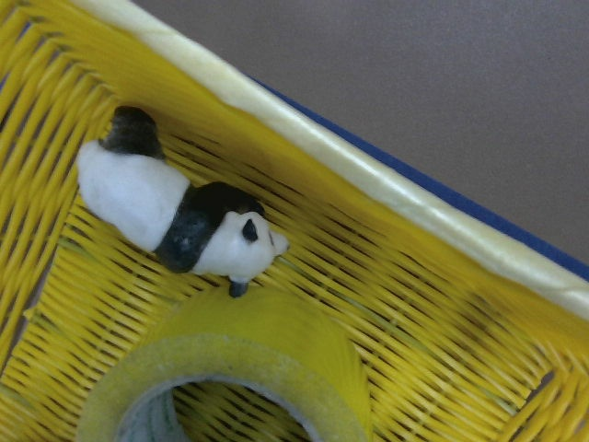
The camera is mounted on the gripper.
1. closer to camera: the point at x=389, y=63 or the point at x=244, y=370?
the point at x=244, y=370
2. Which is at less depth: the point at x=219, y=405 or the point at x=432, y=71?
the point at x=432, y=71
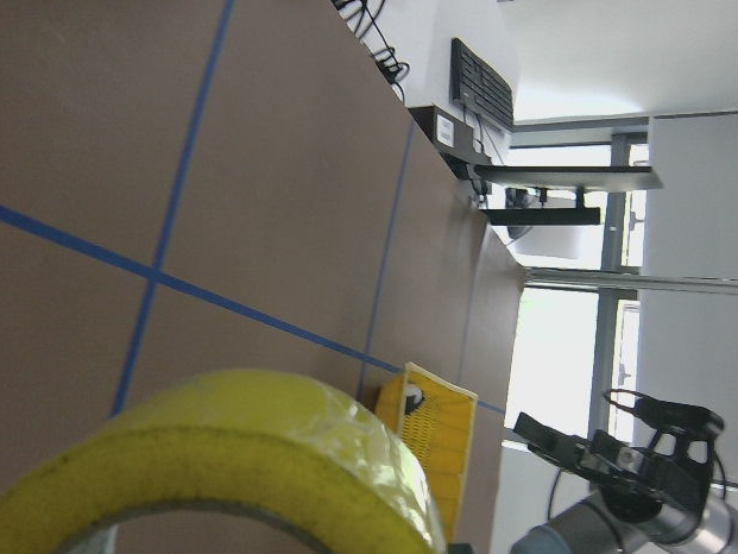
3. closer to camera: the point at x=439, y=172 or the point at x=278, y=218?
the point at x=278, y=218
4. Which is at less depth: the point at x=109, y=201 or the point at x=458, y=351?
the point at x=109, y=201
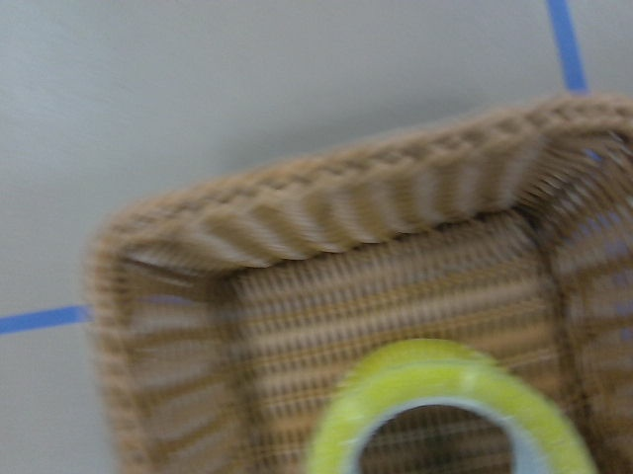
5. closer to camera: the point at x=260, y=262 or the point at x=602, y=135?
the point at x=602, y=135
